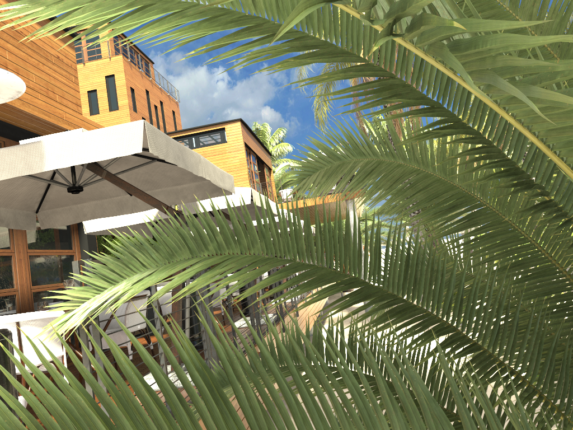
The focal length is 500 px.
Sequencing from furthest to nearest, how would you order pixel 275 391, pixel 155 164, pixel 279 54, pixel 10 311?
1. pixel 10 311
2. pixel 155 164
3. pixel 279 54
4. pixel 275 391

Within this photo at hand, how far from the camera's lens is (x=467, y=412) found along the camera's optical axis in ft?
3.53

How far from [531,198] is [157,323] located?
2.19m

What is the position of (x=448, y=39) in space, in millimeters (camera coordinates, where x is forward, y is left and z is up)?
(636, -208, 213)

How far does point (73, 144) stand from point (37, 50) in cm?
439

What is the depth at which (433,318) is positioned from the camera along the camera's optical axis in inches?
63.7

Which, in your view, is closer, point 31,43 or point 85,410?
point 85,410

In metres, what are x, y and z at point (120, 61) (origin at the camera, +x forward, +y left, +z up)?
(30.74, 10.32, 8.90)

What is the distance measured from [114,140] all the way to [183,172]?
2.14 meters

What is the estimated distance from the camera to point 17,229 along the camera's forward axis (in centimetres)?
591

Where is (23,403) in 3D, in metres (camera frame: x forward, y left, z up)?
(3.20, 1.70, -1.28)

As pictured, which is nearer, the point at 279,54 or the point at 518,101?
the point at 518,101

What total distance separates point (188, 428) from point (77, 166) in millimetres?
4599

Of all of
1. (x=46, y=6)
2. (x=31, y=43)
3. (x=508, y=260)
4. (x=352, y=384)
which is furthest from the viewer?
(x=31, y=43)

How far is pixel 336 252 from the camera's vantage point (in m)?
1.80

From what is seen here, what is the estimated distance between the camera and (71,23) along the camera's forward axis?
4.67ft

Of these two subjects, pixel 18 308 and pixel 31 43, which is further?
pixel 31 43

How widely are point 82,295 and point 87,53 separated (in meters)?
32.6

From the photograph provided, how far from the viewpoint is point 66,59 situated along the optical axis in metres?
7.46

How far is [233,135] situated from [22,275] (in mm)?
15579

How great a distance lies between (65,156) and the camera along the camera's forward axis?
3217mm

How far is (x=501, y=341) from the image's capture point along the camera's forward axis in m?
1.60

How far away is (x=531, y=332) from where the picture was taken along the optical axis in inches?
86.2
